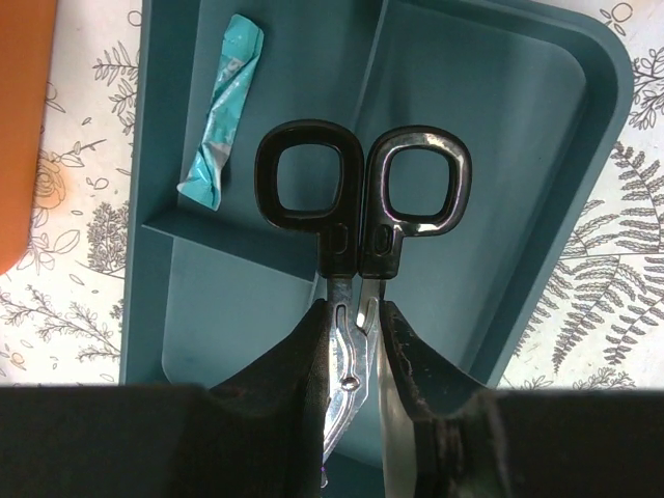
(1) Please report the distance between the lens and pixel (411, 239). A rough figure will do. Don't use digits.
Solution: Eighteen centimetres
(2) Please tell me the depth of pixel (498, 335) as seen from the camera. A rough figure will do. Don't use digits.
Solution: Seventeen centimetres
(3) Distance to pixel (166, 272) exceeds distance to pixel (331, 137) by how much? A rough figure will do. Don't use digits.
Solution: Nine centimetres
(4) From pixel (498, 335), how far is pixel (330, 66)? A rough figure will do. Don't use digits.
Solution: Twelve centimetres
